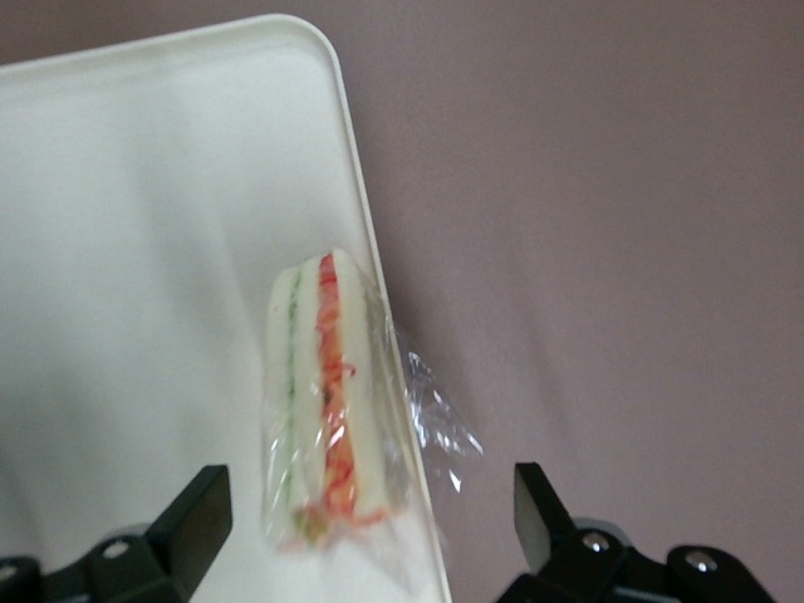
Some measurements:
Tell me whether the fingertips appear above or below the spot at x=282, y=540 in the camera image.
Above

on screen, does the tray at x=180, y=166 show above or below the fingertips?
Above

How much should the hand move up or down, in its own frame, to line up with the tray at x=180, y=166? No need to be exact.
Up 11 cm

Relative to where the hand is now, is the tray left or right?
Left

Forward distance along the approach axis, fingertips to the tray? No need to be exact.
Approximately 12 cm

